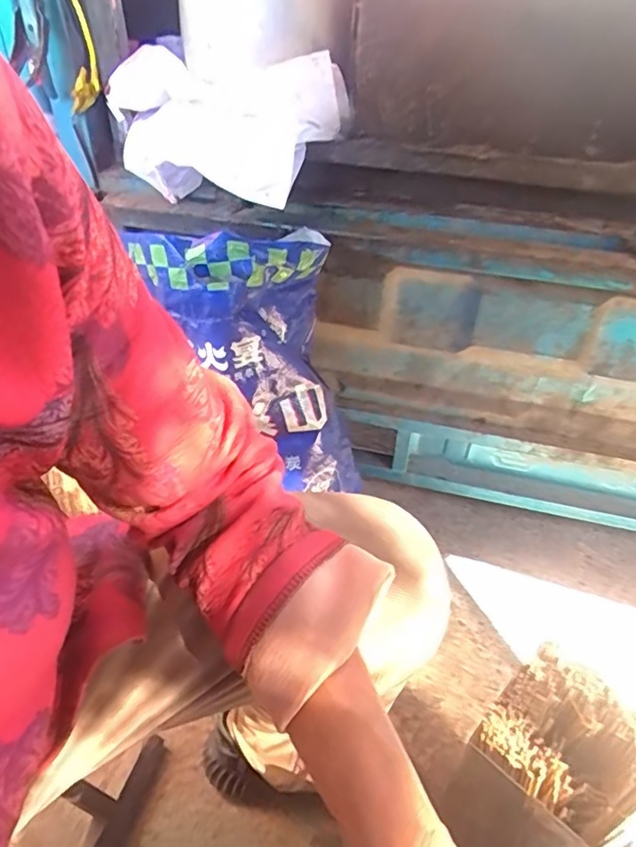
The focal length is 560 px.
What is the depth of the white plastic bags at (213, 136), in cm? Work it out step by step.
Edges: (107, 103), (350, 114)
True size ≈ 28.0 cm
Size in pixels = √((350 - 107)² + (114 - 103)²) = 243 px
Distance from the camera = focal length · true size / size in pixels = 560 · 28.0 / 243 = 64.5 cm
